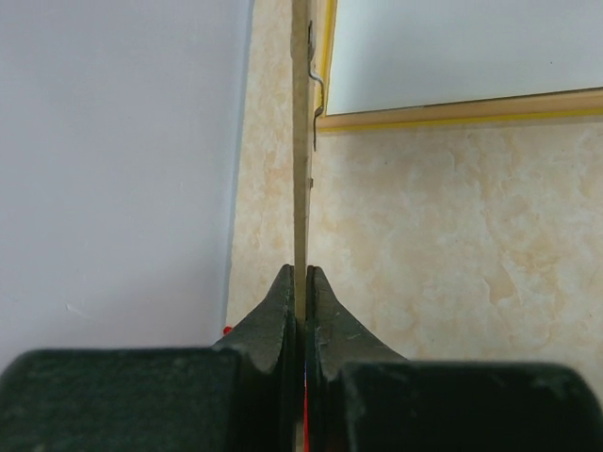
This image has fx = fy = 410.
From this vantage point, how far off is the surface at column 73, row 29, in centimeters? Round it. 55
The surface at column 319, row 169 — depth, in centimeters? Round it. 60
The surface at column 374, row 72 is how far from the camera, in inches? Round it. 21
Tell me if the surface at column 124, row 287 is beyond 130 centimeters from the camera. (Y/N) N
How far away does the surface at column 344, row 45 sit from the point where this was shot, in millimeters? 576
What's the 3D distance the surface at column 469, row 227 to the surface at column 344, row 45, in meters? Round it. 0.31
